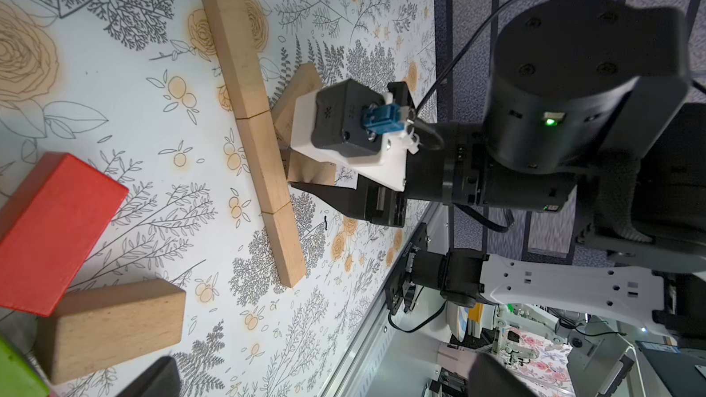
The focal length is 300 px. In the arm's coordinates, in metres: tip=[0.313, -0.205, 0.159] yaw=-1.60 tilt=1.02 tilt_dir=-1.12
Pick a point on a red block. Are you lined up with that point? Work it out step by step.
Red block: at (17, 268)
Where the gripper would land if lowered vertically: (143, 291)
Offset right in the picture ≈ -0.049 m
Offset up in the picture ≈ 0.025 m
Picture right, in the arm's axes = (cos(yaw), sin(yaw)) = (cos(-1.60), sin(-1.60)) = (-0.029, -1.000)
Picture up, in the arm's axes = (-sin(yaw), cos(yaw)) = (1.000, -0.029)
Move = offset right × picture right + offset up × picture up = -0.049 × (-0.029, -1.000) + 0.025 × (1.000, -0.029) = (0.026, 0.048) m
Goal = tip + move = (0.313, -0.205) + (0.026, 0.048) = (0.339, -0.157) m
Distance to move = √(0.026² + 0.048²) = 0.055 m
Lined up (within 0.02 m)? 0.055 ≥ 0.02, so no
